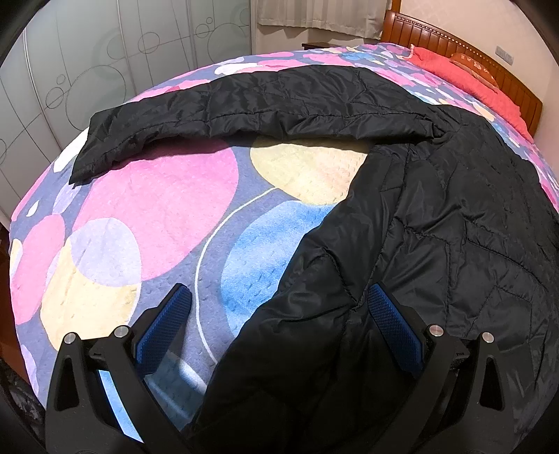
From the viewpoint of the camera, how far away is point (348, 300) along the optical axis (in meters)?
0.096

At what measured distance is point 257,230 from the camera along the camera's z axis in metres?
0.121

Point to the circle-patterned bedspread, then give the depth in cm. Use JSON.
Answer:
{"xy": [150, 209], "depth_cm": 12.7}

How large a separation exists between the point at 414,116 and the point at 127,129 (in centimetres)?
27.6

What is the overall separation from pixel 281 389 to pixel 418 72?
1.056 meters

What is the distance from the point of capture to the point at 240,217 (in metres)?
0.125

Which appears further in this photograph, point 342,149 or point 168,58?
point 168,58

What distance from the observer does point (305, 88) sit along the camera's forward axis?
0.629 feet

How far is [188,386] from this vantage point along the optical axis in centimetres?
7.4

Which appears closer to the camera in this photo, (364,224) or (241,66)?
(364,224)

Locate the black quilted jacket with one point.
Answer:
(454, 217)

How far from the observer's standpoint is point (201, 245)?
0.115 metres

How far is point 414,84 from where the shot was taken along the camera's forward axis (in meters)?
0.398

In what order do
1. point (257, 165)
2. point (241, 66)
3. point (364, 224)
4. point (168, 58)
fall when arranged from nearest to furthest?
point (364, 224) < point (257, 165) < point (241, 66) < point (168, 58)

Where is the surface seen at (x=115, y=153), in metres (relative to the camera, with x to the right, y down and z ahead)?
(-0.151, -0.065, 0.145)

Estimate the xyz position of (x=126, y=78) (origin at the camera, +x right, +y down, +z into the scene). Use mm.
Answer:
(-1258, -1196, 1094)

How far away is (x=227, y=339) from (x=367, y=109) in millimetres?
209

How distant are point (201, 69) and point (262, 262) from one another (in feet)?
1.345

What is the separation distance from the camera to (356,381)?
0.074 metres
